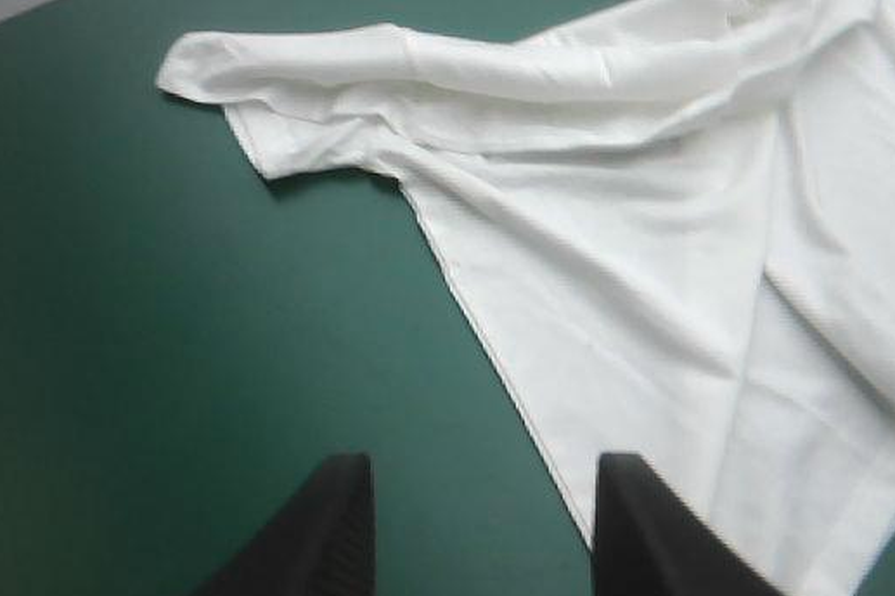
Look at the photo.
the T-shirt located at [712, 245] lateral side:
right
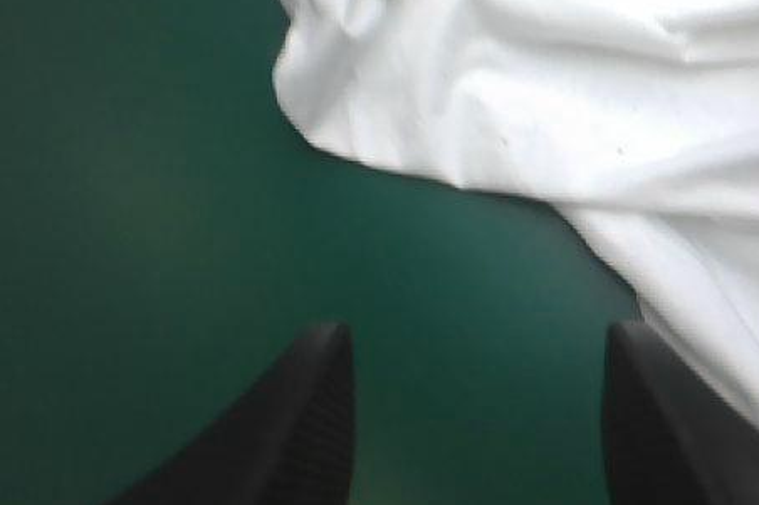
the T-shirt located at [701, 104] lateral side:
right
